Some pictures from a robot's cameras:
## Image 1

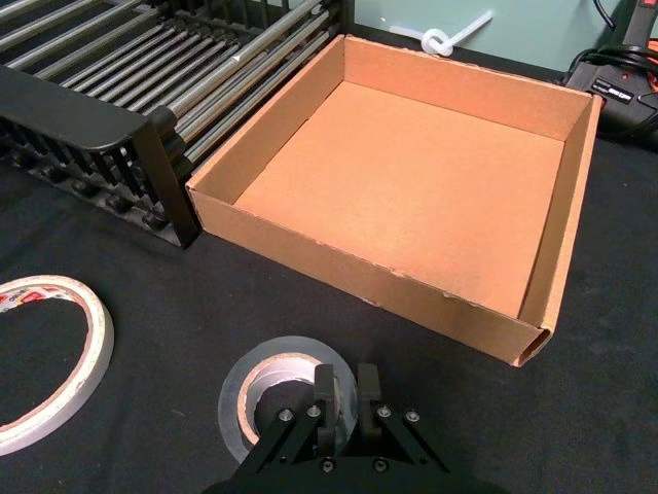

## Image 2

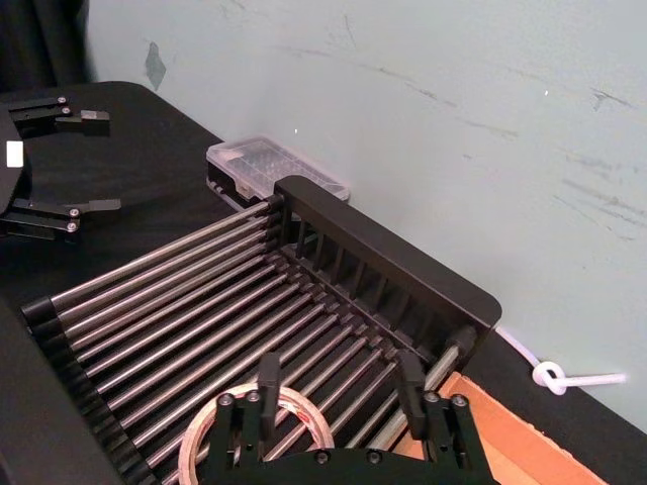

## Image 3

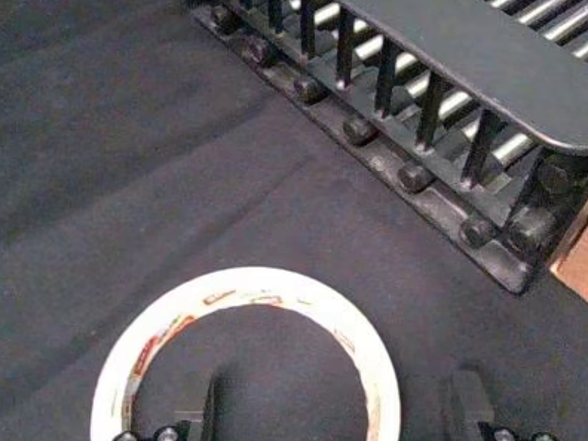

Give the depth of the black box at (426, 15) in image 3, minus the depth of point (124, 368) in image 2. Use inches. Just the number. -5.2
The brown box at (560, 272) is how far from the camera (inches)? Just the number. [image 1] 7.4
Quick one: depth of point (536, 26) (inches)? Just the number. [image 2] 10.5
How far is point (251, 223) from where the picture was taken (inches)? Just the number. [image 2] 13.9
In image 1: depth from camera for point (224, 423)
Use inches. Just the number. 7.0
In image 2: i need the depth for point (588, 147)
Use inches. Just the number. 10.7
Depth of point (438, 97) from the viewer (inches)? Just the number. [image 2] 13.2
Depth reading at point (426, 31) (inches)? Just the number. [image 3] 6.2
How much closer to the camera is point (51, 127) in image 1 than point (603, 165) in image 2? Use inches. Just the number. 3.3
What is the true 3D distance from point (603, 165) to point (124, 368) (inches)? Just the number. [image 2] 14.6
